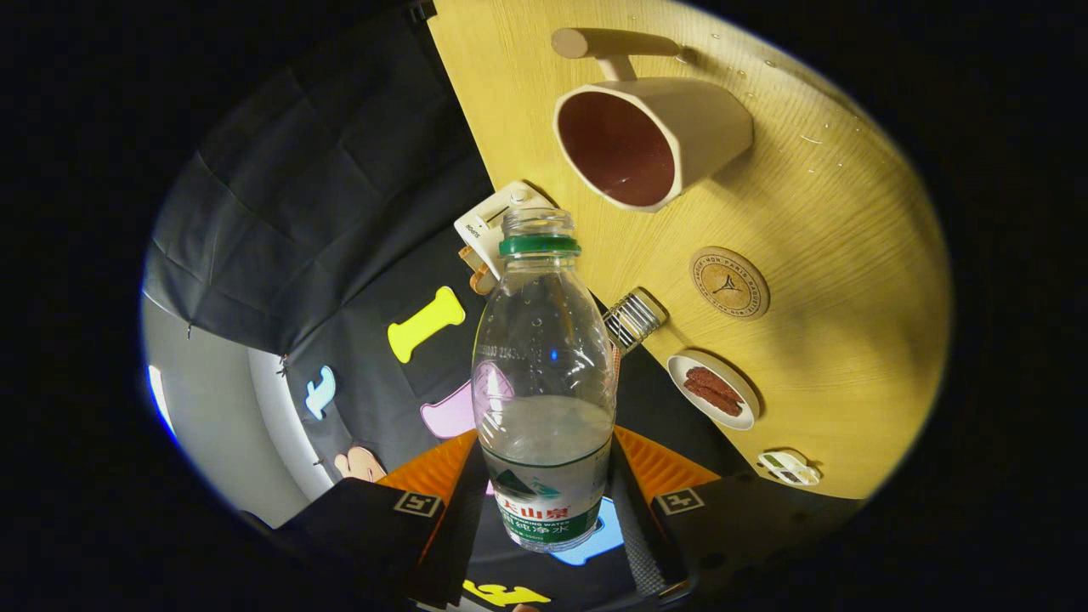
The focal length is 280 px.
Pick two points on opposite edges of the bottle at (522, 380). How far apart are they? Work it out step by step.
Physical size ≈ 5.5 cm
Edges: (473, 380), (614, 380)
Size in the image = 614 - 473 = 141 px
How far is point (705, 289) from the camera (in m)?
0.295
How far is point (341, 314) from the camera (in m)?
0.886
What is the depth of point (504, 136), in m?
0.385
